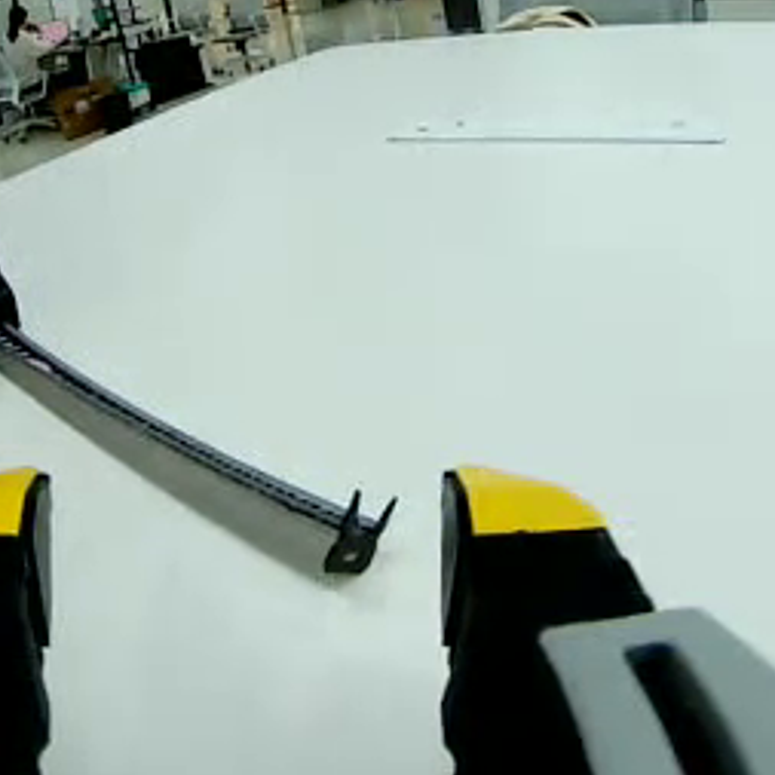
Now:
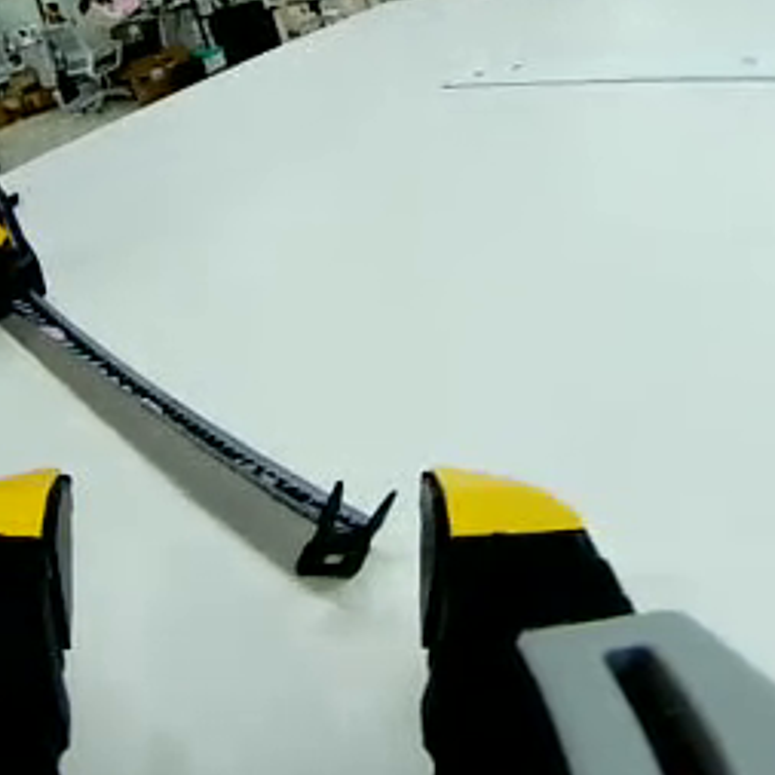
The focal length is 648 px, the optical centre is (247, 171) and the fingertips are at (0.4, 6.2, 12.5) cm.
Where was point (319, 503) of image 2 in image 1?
[334, 512]
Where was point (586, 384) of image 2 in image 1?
[548, 406]
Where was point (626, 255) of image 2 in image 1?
[576, 301]
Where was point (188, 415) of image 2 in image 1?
[188, 439]
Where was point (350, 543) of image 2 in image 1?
[362, 545]
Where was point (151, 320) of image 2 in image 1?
[132, 353]
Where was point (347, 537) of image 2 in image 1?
[360, 539]
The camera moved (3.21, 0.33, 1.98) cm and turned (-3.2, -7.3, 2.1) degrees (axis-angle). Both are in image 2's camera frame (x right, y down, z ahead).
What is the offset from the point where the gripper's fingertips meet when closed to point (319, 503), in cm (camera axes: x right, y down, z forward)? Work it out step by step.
In image 1: (334, 512)
Lens distortion: noticeable, but triangulation still works here
Corrected for the turn = (334, 512) rotated by (3.2, 7.3, -2.1) degrees = (428, 470)
Parallax in x = 428 - 319 = 109 px
Pixels from centre = 428 - 247 = 181 px
Depth = (focal length * move right - pixels from centre * move ahead) / parallax = (648 * 3.21 - 181 * 1.98) / 109 = (2080.08 - 358.38) / 109 = 1721.7 / 109 = 15.8 cm
Right of the camera: about 2.0 cm
Down from the camera: about 9.0 cm
Offset = (right, down, depth) - fingertips = (2.0, 9.0, 15.8) - (0.4, 6.2, 12.5) = (1.6, 2.8, 3.3) cm
Between the fingers? no
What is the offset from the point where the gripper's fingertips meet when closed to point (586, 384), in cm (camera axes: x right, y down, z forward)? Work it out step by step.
In image 1: (548, 406)
Lens distortion: noticeable, but triangulation still works here
Corrected for the turn = (548, 406) rotated by (3.2, 7.3, -2.1) degrees = (657, 368)
Parallax in x = 657 - 586 = 71 px
Pixels from centre = 657 - 247 = 410 px
Depth = (focal length * move right - pixels from centre * move ahead) / parallax = (648 * 3.21 - 410 * 1.98) / 71 = (2080.08 - 811.8) / 71 = 1268.28 / 71 = 17.9 cm
Right of the camera: about 10.8 cm
Down from the camera: about 6.8 cm
Offset = (right, down, depth) - fingertips = (10.8, 6.8, 17.9) - (0.4, 6.2, 12.5) = (10.4, 0.6, 5.4) cm
Between the fingers? no
